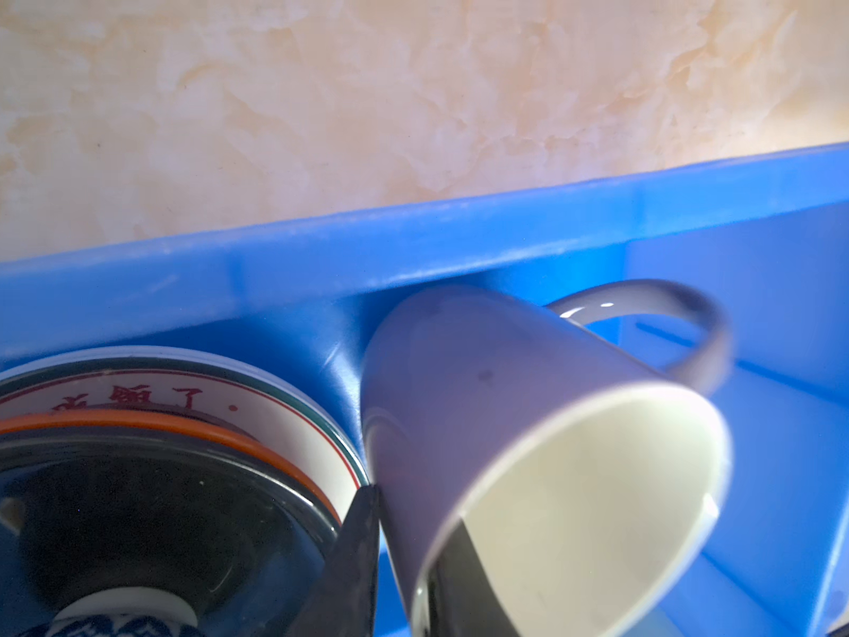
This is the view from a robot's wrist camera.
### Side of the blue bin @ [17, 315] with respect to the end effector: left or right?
Left

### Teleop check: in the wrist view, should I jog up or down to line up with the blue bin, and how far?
6cm up

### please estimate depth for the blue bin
Approx. 6cm

